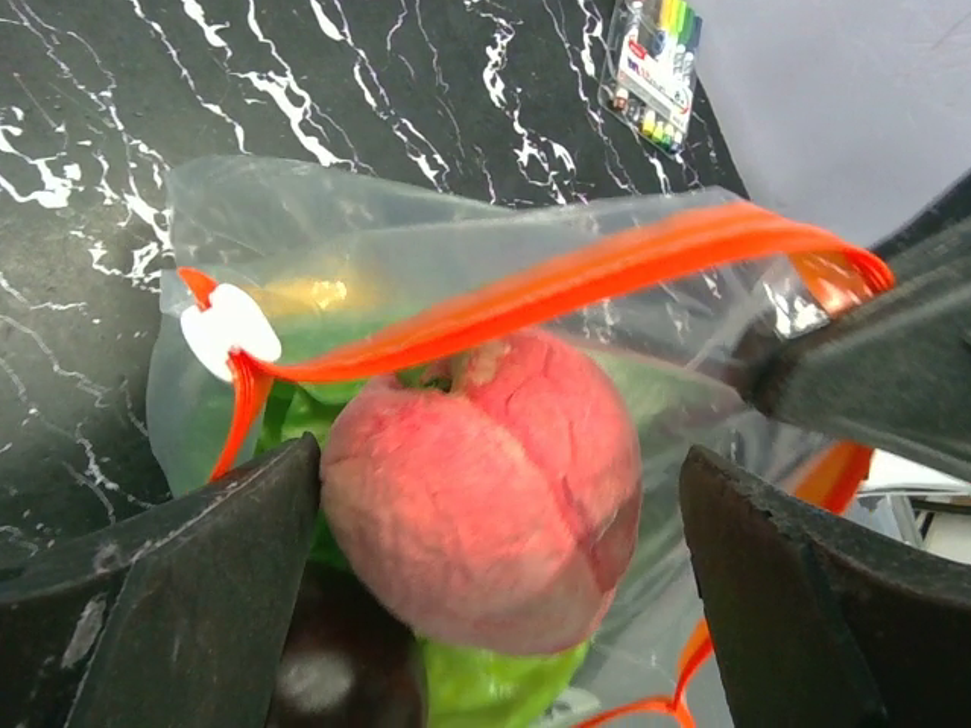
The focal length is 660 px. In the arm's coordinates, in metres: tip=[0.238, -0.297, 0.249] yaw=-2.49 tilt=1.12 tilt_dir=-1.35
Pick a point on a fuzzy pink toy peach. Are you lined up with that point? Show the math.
Fuzzy pink toy peach: at (482, 473)
Going straight down, the gripper lands at: (496, 452)
Offset right in the picture ≈ -0.016 m
Offset up in the picture ≈ -0.003 m
Picture right, in the arm's axes = (cos(yaw), sin(yaw)) = (cos(-2.49), sin(-2.49)) = (-0.795, -0.606)
Picture up, in the arm's axes = (-sin(yaw), cos(yaw)) = (0.606, -0.795)
Move = offset right × picture right + offset up × picture up = -0.016 × (-0.795, -0.606) + (-0.003) × (0.606, -0.795) = (0.011, 0.012) m
Goal = tip + move = (0.238, -0.297) + (0.011, 0.012) = (0.249, -0.285) m
Distance to move = √(0.011² + 0.012²) = 0.016 m
Lined up (within 0.02 m)? 0.016 < 0.02, so yes
